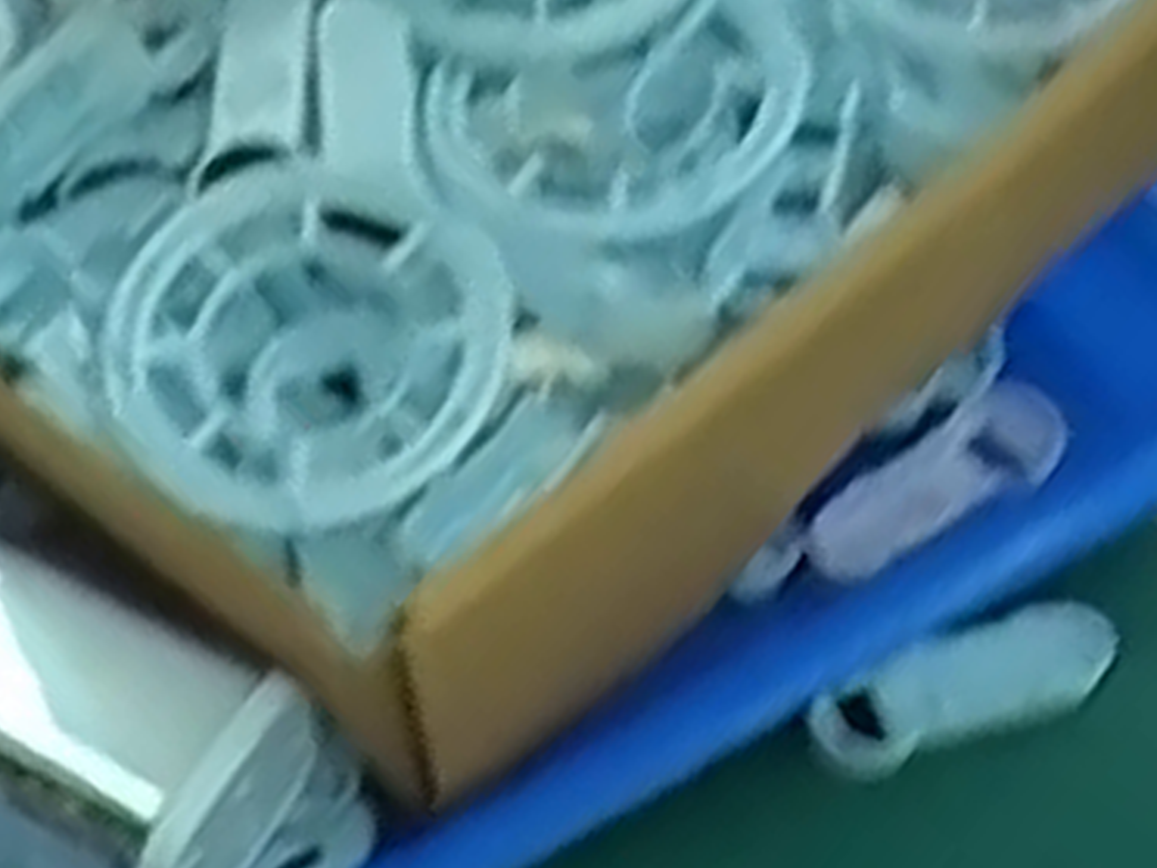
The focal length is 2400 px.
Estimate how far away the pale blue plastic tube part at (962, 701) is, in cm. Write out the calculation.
Endpoints: (811, 739), (1119, 635)
True span ≈ 5.3 cm
Span in the image = √((1119 − 811)² + (739 − 635)²) = 325 px
Distance = focal length × true span / span in the image = 2400 × 5.3 / 325 = 39.1 cm
